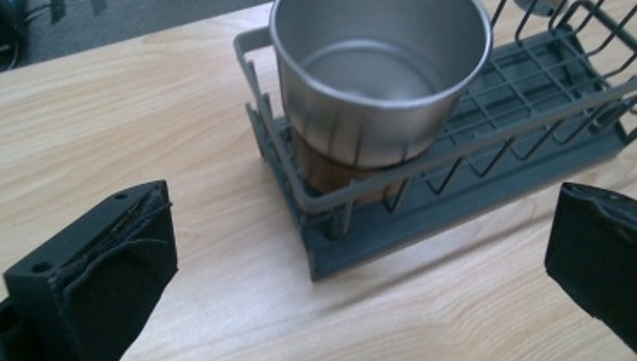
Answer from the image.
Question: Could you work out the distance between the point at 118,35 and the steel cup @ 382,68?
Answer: 1337mm

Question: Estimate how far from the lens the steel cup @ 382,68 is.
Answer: 175mm

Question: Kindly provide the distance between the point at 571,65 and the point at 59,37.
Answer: 1471mm

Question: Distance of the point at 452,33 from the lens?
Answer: 154mm

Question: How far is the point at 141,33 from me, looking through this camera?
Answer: 1245mm

